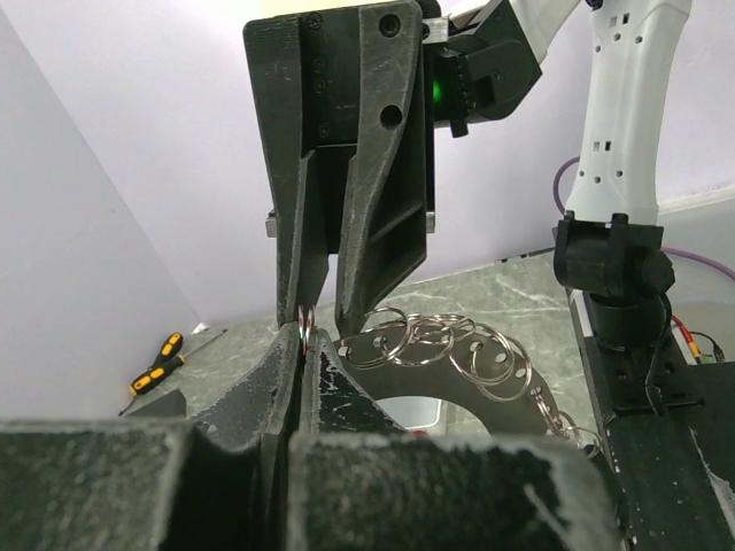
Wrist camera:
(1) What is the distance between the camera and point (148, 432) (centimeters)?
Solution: 3.3 centimeters
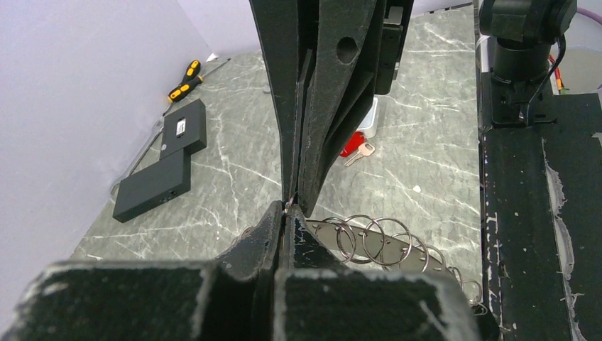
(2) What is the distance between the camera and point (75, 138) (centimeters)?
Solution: 61.8 centimeters
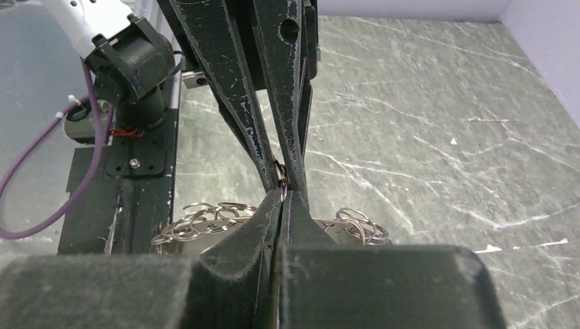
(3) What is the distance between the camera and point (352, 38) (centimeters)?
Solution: 66.1 centimeters
